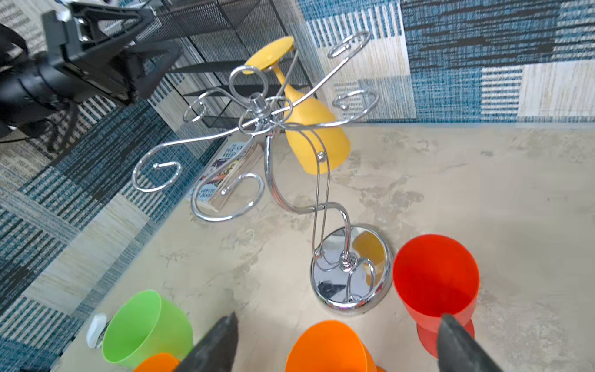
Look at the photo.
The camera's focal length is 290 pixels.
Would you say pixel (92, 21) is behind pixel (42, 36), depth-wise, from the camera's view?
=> no
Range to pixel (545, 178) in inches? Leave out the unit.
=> 17.5
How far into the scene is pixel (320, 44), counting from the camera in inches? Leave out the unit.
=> 26.0
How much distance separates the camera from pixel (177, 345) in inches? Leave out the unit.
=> 16.8
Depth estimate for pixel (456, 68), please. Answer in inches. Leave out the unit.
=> 21.5
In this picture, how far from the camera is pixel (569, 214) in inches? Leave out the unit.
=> 15.7
